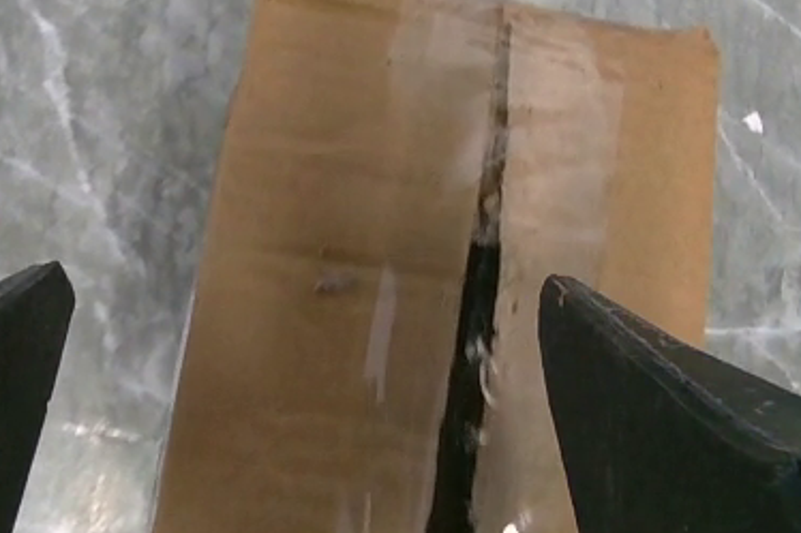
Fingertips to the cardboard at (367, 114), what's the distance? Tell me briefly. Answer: Something like 4.8 cm.
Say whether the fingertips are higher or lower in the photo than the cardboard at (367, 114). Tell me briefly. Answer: In the photo, the fingertips appear lower than the cardboard at (367, 114).
